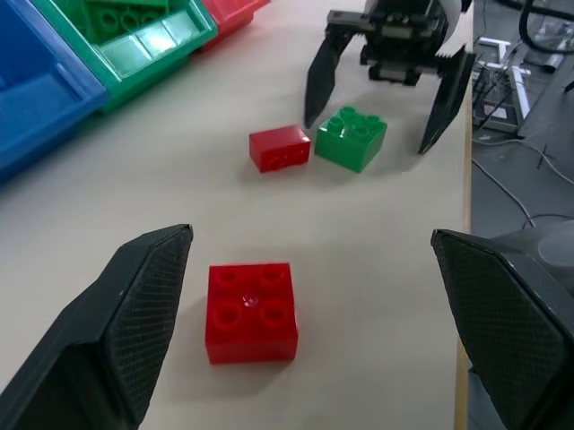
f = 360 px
With the gripper camera view in mind, would the green block at (x=350, y=138) be wider than 0.094 m? Yes or no? no
Quick check: is the red block at (x=249, y=326) too wide for fingers that open to 0.01 m? Yes or no? yes
Compared with the green block at (x=350, y=138), is the red block at (x=249, y=326) down or up in the picture? down
To reach where the green block at (x=350, y=138) sits, must the red block at (x=249, y=326) move closer to the camera or farther from the camera? farther
in the frame, does the red block at (x=249, y=326) sit left or right of the green block at (x=350, y=138)? left
